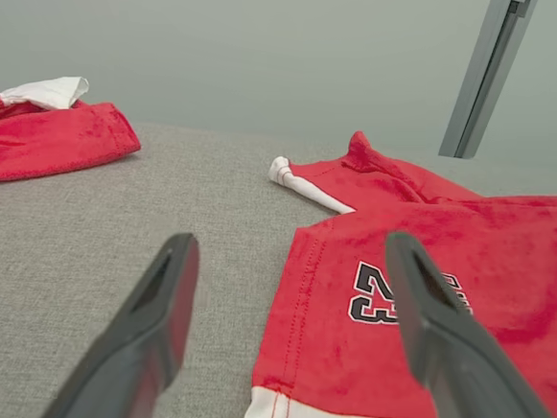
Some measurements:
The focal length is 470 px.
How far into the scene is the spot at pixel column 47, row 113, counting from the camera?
~370 mm
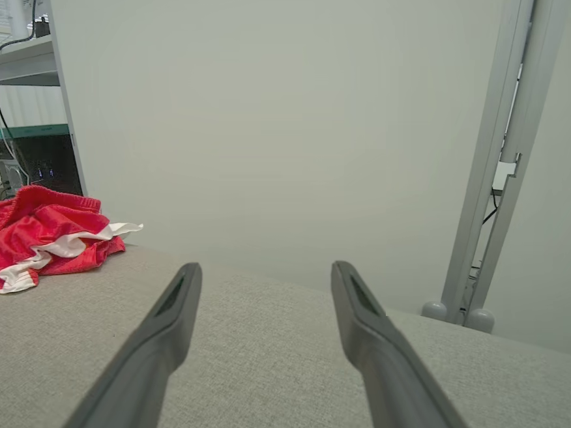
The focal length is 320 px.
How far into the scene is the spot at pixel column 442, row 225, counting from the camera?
~551 mm
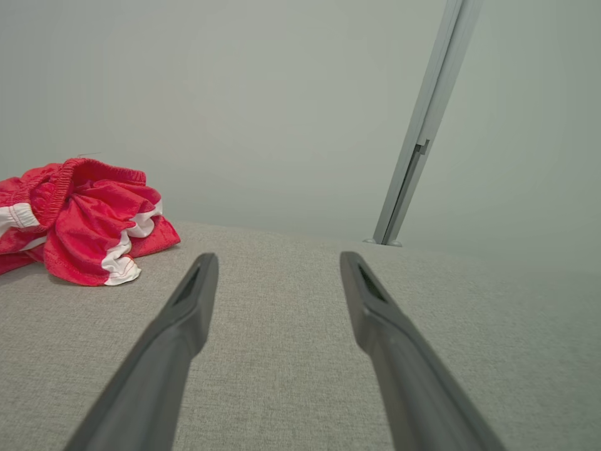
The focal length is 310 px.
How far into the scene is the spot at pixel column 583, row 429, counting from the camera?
~230 mm
